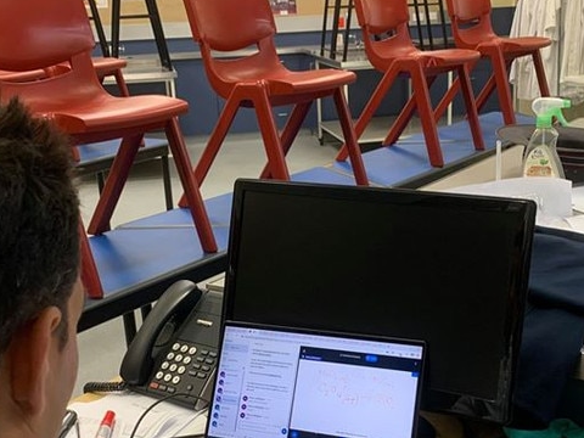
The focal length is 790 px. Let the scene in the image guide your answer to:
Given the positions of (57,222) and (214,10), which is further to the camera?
(214,10)

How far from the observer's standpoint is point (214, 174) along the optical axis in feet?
17.2

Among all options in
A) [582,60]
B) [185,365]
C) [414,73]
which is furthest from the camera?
[582,60]

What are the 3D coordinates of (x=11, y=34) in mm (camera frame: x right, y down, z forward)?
(-802, -527, 2285)

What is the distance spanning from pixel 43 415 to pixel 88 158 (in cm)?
297

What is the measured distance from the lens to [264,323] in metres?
1.15

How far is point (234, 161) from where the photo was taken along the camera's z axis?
563 centimetres

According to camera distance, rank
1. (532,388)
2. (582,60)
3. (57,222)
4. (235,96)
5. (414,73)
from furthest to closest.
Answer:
(582,60)
(414,73)
(235,96)
(532,388)
(57,222)

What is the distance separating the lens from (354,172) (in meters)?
3.06

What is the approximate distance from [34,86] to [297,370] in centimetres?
174

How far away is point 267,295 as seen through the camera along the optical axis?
1166 millimetres

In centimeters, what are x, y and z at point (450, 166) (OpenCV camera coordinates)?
(68, -23, 335)

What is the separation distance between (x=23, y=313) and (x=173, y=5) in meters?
6.25

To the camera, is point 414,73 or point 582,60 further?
point 582,60

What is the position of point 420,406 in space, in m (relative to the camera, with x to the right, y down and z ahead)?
(0.17, 0.25, 1.03)

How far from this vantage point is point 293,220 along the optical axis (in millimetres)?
1169

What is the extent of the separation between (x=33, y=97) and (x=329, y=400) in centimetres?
172

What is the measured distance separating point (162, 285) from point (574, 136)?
1.27 meters

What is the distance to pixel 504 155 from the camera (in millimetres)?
2509

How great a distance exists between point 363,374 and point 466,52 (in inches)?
117

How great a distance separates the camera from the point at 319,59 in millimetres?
6021

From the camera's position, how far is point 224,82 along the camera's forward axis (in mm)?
2902

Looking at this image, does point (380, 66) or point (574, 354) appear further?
point (380, 66)
